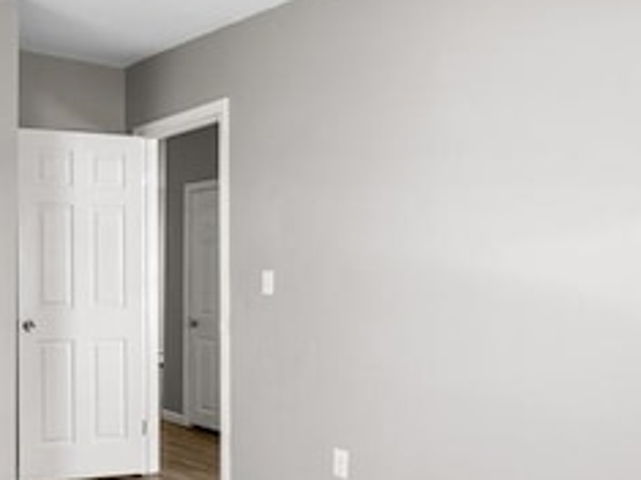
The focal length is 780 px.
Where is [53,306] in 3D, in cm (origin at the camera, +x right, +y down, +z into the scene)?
(-151, 38, 415)

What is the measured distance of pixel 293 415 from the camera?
3731 millimetres

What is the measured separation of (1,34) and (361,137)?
68.7 inches

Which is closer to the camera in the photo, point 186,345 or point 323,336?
point 323,336

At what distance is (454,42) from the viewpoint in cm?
321

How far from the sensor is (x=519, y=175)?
3.01 meters

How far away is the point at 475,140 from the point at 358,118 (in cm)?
60

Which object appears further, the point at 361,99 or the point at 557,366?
the point at 361,99

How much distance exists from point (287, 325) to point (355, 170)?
2.69 feet

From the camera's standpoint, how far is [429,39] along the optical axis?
3294 mm

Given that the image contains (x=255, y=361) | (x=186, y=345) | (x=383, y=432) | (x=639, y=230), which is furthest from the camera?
(x=186, y=345)

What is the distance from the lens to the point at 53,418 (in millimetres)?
4127

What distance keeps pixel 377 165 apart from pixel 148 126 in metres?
1.77

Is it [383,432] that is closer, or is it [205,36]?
[383,432]

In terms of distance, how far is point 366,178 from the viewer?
350cm

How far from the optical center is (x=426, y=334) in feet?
10.6

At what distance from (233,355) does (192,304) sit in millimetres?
2281

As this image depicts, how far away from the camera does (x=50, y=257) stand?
4159 mm

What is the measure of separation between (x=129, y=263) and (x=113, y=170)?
1.81 feet

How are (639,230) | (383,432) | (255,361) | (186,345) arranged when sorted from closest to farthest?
1. (639,230)
2. (383,432)
3. (255,361)
4. (186,345)

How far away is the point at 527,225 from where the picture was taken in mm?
2975

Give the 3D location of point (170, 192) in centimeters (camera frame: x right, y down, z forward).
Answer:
(-130, -40, 648)

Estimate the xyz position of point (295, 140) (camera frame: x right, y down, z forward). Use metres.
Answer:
(-0.15, -0.47, 3.81)
